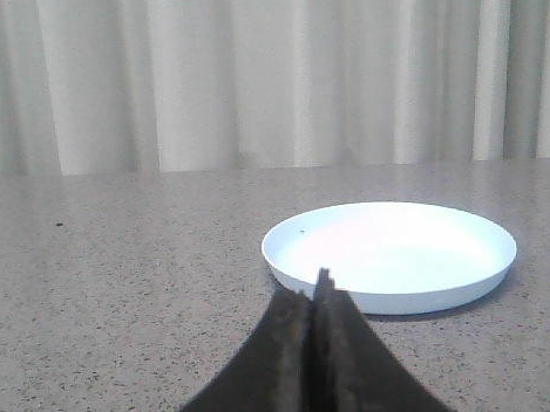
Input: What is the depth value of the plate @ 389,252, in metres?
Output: That's 0.451 metres.
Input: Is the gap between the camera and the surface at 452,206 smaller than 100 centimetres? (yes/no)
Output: yes
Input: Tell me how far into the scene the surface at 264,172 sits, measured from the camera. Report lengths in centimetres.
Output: That's 74.2 centimetres.
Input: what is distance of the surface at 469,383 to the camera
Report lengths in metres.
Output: Around 0.281 metres.
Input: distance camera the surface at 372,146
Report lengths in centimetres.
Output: It's 76.2 centimetres away.
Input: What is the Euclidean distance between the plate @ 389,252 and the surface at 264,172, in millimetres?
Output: Around 319 millimetres.
